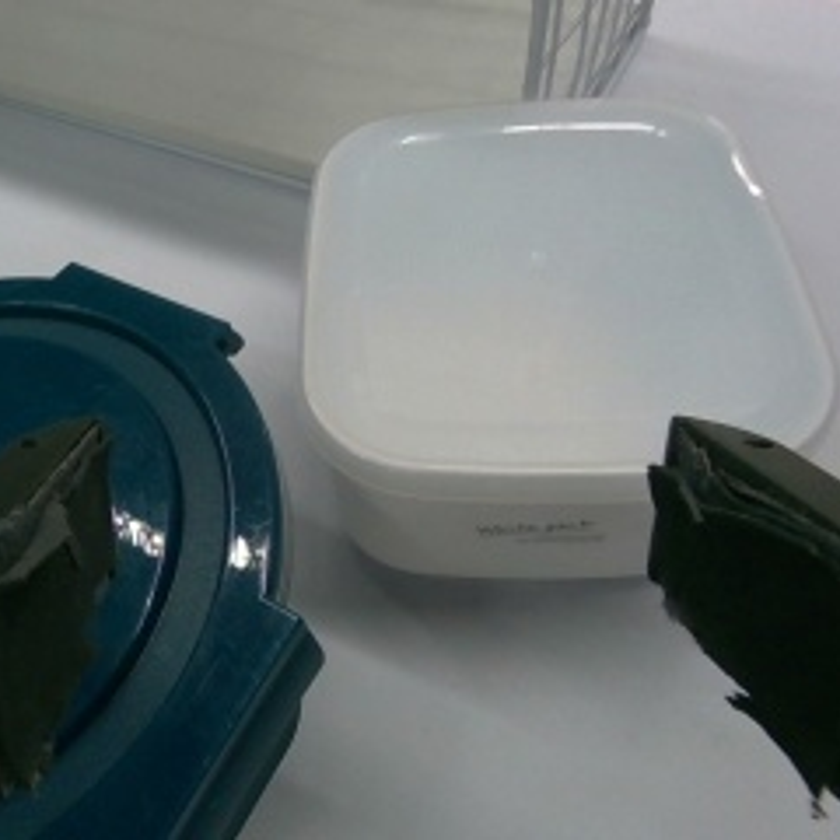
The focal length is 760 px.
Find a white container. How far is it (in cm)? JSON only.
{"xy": [558, 302], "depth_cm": 17.7}
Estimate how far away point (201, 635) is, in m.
0.14
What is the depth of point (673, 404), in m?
0.16
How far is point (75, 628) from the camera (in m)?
0.08
